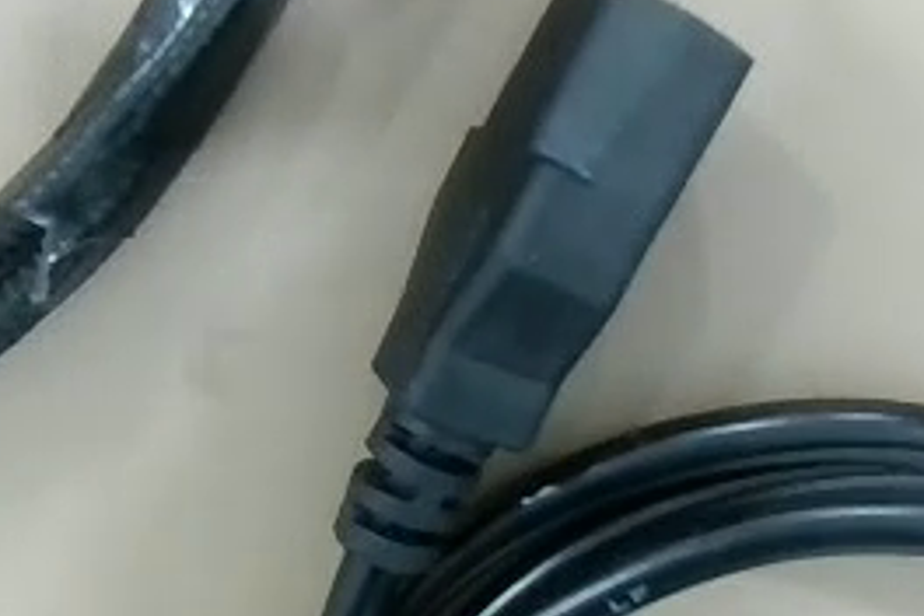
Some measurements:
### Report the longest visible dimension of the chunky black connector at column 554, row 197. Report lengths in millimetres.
I'd guess 46mm.

